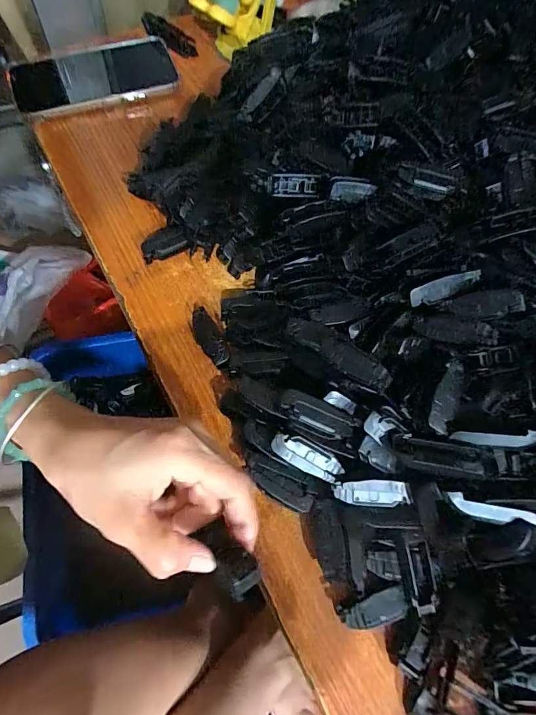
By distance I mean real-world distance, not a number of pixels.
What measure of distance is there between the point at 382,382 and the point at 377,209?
12.0 cm

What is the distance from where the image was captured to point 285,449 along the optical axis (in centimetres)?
26.2

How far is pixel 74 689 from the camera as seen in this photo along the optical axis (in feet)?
0.882

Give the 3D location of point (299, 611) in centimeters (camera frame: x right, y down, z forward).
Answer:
(1.7, 15.7, 26.3)

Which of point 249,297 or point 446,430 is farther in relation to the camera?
point 249,297

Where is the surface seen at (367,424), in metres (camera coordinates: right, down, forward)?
(0.059, 0.040, 0.254)

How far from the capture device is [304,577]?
270mm

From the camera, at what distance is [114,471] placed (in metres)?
0.190

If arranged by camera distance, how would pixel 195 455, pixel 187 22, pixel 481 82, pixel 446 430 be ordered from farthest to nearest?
pixel 187 22 → pixel 481 82 → pixel 446 430 → pixel 195 455

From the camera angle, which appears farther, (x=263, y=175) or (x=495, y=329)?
(x=263, y=175)

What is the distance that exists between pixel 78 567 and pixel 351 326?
409 mm

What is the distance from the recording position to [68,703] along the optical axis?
0.262 m

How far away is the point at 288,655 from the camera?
0.426m

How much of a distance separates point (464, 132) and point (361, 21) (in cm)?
15.3

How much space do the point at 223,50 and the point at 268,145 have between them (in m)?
0.234

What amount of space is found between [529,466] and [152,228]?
325 millimetres

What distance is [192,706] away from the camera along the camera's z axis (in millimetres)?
359

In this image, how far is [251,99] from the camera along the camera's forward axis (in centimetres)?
32.4

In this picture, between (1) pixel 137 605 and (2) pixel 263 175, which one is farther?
(1) pixel 137 605

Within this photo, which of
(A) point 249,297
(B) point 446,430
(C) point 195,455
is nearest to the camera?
(C) point 195,455

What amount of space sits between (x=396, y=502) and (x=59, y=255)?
859 mm

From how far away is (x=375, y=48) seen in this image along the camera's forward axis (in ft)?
1.085

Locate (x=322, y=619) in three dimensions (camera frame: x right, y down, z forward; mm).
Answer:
(32, 162, 266)
